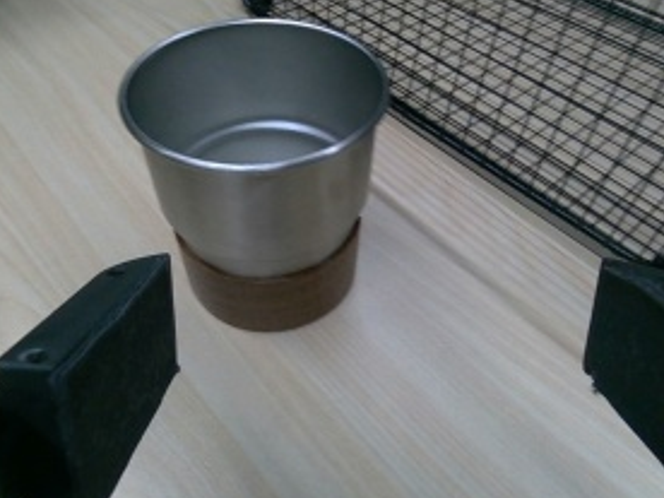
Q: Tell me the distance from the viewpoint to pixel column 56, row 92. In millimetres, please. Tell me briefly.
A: Pixel column 56, row 92 appears at a camera distance of 287 mm.
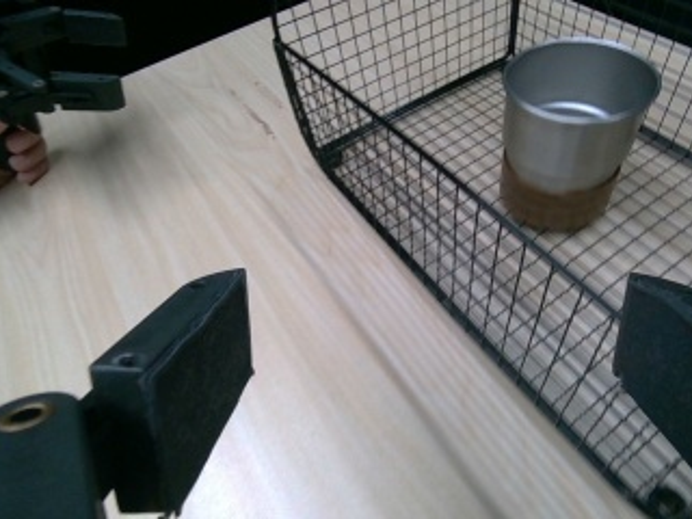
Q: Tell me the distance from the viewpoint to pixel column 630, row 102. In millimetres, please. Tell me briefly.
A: Pixel column 630, row 102 appears at a camera distance of 257 mm.
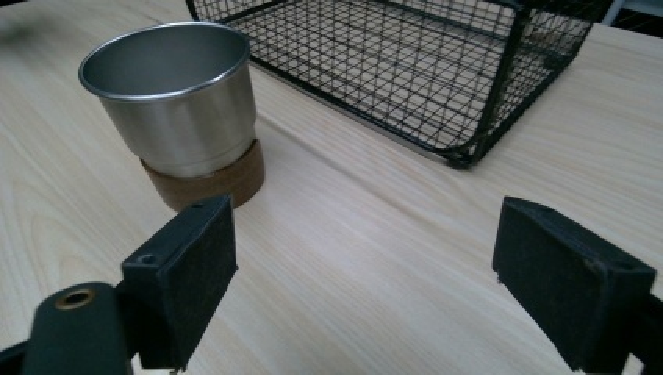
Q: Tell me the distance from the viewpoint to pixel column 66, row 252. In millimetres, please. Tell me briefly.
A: Pixel column 66, row 252 appears at a camera distance of 186 mm.
